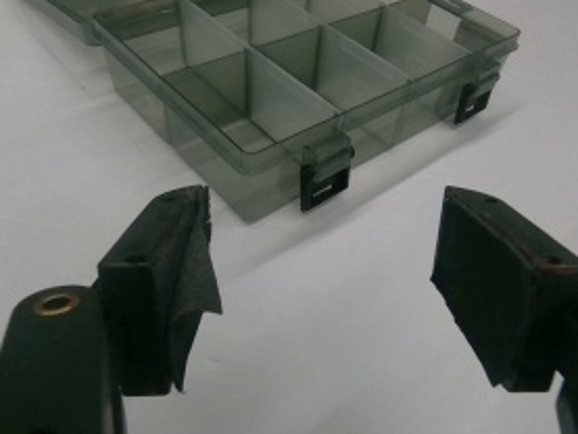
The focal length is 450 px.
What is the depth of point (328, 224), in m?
0.207
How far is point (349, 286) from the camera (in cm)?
18.7
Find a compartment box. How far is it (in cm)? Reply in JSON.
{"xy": [282, 88], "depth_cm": 21.0}
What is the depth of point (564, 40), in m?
0.354
